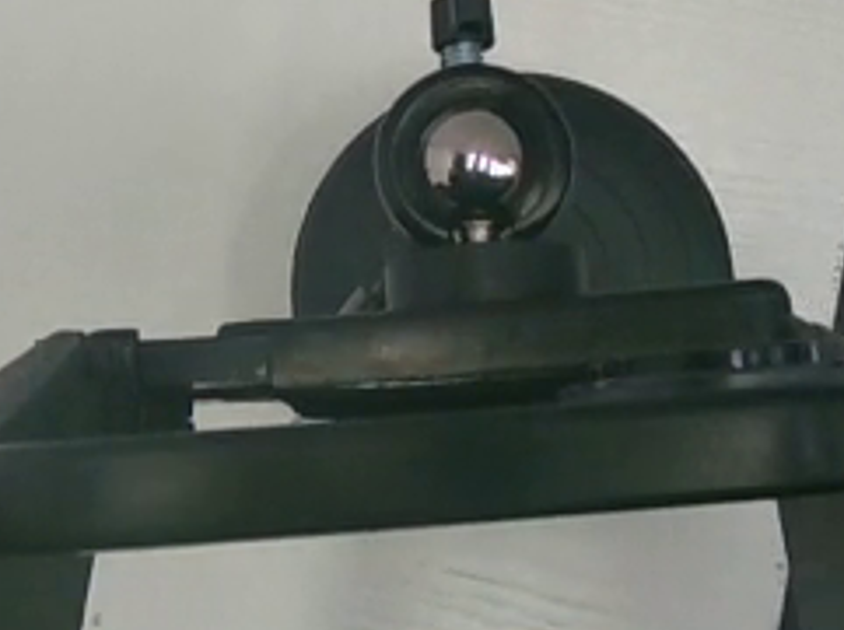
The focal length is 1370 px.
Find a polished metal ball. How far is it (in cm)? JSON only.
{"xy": [474, 159], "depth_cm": 18.1}
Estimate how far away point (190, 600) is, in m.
0.374
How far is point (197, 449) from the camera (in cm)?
10.7
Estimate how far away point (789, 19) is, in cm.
36.7
